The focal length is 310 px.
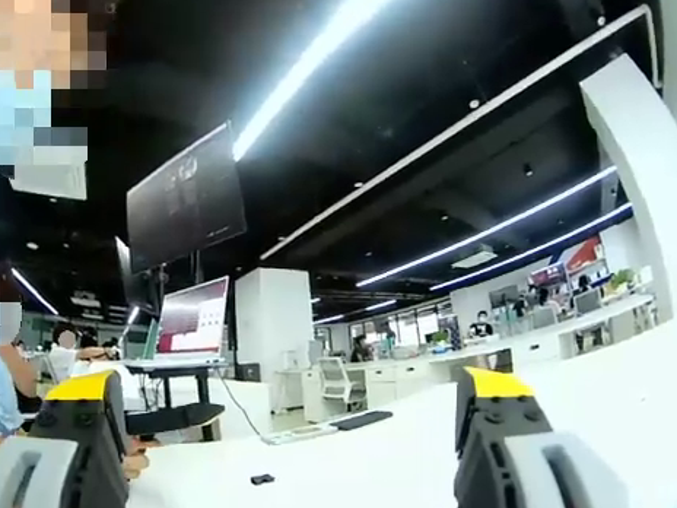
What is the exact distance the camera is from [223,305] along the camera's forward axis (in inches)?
31.06

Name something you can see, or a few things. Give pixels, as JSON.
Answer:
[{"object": "tabletop", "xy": [642, 377]}]

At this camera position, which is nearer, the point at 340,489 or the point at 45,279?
the point at 340,489

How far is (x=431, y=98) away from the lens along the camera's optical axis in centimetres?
240.4

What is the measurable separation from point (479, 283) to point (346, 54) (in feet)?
15.437

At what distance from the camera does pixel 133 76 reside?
5.165ft

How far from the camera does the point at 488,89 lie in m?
2.316

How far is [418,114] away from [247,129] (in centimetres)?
155.0

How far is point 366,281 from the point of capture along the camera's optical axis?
544.7 centimetres

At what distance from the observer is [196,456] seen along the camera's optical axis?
407 millimetres

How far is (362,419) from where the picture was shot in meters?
0.664

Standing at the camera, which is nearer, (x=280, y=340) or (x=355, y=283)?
(x=280, y=340)

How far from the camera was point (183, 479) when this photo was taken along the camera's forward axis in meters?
0.296

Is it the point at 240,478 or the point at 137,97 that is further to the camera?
the point at 137,97

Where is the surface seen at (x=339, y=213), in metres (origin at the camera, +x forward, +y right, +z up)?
(4.003, 0.013, 0.525)

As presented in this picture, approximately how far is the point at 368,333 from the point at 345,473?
194.37 inches

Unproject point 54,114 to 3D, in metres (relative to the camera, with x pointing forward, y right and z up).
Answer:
(1.536, -2.348, 1.189)

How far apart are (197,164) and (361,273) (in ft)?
16.215
